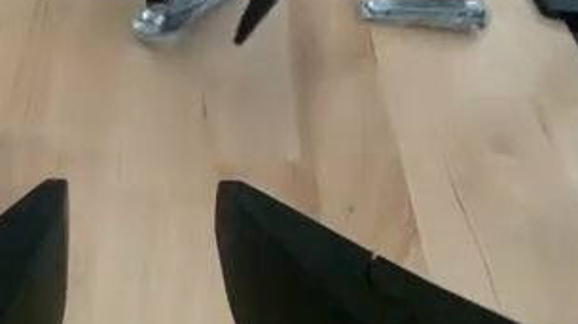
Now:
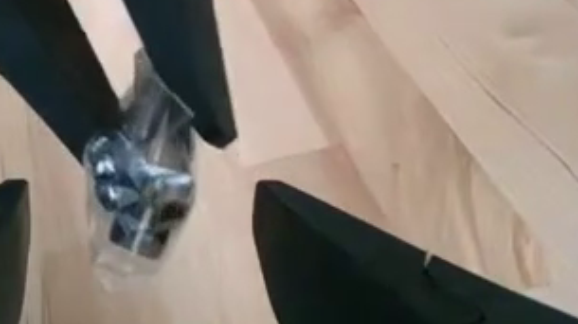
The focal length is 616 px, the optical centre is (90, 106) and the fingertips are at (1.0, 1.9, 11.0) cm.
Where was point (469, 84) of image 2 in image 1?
[441, 172]
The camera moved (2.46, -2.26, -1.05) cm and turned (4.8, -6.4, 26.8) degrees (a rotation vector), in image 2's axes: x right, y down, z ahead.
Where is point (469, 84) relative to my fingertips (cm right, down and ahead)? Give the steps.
In image 1: (441, 172)
Lens distortion: small
With the camera's turn undone = (441, 172) rotated by (-4.8, 6.4, -26.8) degrees = (541, 34)
Parallax in x = 541 - 469 = 72 px
Pixels from centre = 541 - 90 = 451 px
Depth = (focal length * move right - pixels from centre * move ahead) / parallax = (616 * 2.46 - 451 * (-1.05)) / 72 = (1515.36 - (-473.55)) / 72 = 1988.91 / 72 = 27.6 cm
Right of the camera = (x - centre x) * depth / focal length = (469 - 90) * 27.6 / 616 = 17.0 cm
Down from the camera = (y - centre y) * depth / focal length = (84 - 106) * 27.6 / 616 = -1.0 cm
Offset = (right, down, depth) - fingertips = (17.0, -1.0, 27.6) - (1.0, 1.9, 11.0) = (16.0, -2.9, 16.6) cm
Would closing now pinch that exact spot? no
